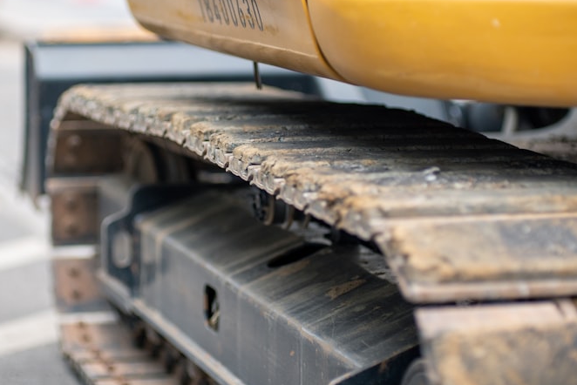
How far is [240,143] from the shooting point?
3.27 metres

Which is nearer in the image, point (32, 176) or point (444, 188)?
point (444, 188)

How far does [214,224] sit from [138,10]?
0.80 metres

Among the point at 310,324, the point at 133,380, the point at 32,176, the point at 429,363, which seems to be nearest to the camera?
the point at 429,363

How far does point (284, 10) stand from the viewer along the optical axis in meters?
3.13

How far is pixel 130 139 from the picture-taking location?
5348 mm

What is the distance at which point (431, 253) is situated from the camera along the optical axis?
2.35m

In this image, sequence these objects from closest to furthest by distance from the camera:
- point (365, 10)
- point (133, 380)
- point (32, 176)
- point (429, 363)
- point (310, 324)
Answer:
point (429, 363) < point (365, 10) < point (310, 324) < point (133, 380) < point (32, 176)

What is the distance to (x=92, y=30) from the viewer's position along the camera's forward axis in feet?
19.3

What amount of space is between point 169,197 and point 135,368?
0.70 meters

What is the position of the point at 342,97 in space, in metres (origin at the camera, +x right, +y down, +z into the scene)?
(0.22, -0.39, 5.23)

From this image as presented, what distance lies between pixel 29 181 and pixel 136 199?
1.15m

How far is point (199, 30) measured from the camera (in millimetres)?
3919

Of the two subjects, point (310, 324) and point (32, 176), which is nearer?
point (310, 324)

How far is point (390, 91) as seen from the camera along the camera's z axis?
2833mm

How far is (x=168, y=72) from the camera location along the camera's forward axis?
5401 millimetres

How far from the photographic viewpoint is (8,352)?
548cm

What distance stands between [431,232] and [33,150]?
11.5ft

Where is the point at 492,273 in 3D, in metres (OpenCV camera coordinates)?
(0.37, 0.15, 2.34)

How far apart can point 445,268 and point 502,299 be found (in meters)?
0.13

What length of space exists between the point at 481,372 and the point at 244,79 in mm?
3182

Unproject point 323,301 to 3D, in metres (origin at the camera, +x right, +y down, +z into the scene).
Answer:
(0.09, 0.29, 3.41)

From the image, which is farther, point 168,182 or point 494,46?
point 168,182
